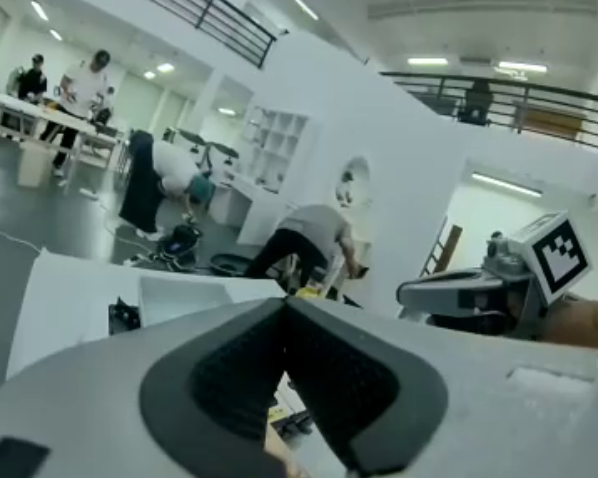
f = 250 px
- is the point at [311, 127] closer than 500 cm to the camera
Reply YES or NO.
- YES
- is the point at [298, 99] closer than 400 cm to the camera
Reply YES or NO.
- YES
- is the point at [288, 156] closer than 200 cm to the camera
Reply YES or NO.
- NO
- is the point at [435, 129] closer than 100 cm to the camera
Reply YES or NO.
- NO
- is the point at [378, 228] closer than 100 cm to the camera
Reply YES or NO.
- NO
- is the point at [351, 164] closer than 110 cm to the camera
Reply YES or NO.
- NO
